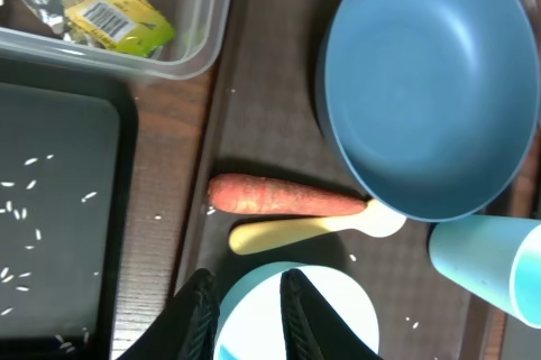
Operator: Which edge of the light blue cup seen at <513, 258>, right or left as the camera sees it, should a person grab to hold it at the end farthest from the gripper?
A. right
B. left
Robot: A
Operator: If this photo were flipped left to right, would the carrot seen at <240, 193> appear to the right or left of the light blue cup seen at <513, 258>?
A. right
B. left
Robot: A
